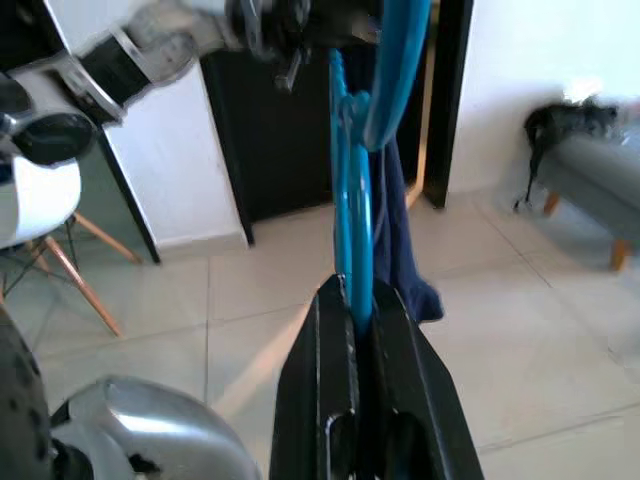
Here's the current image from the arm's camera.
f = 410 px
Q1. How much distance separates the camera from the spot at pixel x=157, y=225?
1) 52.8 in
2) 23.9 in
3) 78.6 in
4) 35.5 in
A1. 1)

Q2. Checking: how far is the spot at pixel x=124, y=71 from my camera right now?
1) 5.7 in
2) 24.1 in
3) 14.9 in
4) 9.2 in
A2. 3)

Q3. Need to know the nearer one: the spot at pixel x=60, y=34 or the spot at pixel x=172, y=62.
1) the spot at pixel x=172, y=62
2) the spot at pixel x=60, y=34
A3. 1)

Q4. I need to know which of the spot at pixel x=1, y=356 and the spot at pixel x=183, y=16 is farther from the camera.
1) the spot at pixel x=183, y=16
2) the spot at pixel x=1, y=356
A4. 1)

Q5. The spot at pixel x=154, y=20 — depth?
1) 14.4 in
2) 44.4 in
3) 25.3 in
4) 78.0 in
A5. 1)

